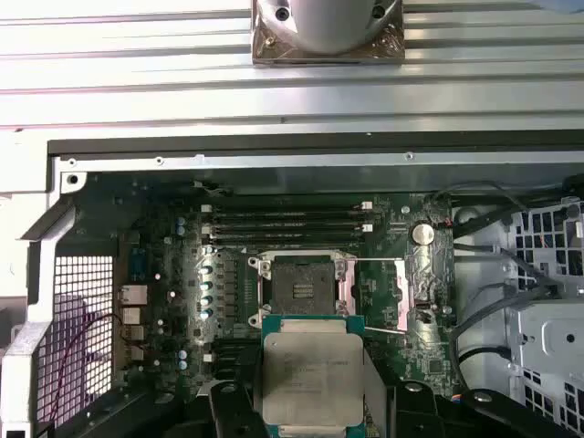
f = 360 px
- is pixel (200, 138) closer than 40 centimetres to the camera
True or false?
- True
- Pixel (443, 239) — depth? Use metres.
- 0.341 metres
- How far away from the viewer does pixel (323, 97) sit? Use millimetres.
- 376 millimetres
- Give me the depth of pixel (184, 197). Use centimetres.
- 34.5 centimetres
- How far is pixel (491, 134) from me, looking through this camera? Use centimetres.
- 19.7 centimetres
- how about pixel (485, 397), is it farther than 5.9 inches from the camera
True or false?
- False
